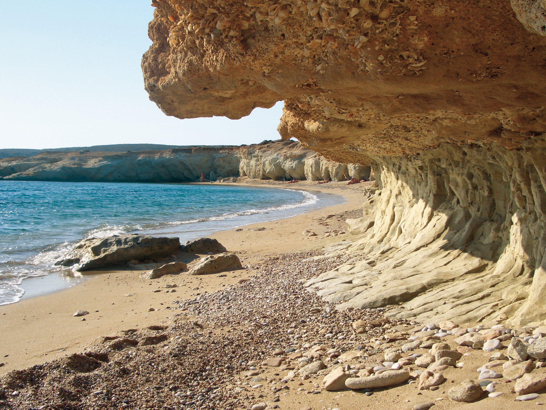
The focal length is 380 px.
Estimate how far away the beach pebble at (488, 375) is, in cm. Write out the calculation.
Endpoints: (478, 377), (502, 375)
Physical span ≈ 17.3 cm
Apparent span = √((502 - 478)² + (377 - 375)²) = 24 px
Distance = focal length · physical span / apparent span = 380 · 17.3 / 24 = 273.9 cm
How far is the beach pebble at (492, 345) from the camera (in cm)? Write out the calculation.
Endpoints: (483, 346), (500, 344)
Physical span ≈ 14.4 cm
Apparent span = √((500 - 483)² + (346 - 344)²) = 17 px
Distance = focal length · physical span / apparent span = 380 · 14.4 / 17 = 321.9 cm
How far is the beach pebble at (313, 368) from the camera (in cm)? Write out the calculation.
Endpoints: (300, 374), (324, 363)
Physical span ≈ 23.5 cm
Apparent span = √((324 - 300)² + (374 - 363)²) = 26 px
Distance = focal length · physical span / apparent span = 380 · 23.5 / 26 = 343.5 cm
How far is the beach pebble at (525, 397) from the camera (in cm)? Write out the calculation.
Endpoints: (514, 399), (539, 395)
Physical span ≈ 15.4 cm
Apparent span = √((539 - 514)² + (399 - 395)²) = 25 px
Distance = focal length · physical span / apparent span = 380 · 15.4 / 25 = 234.1 cm
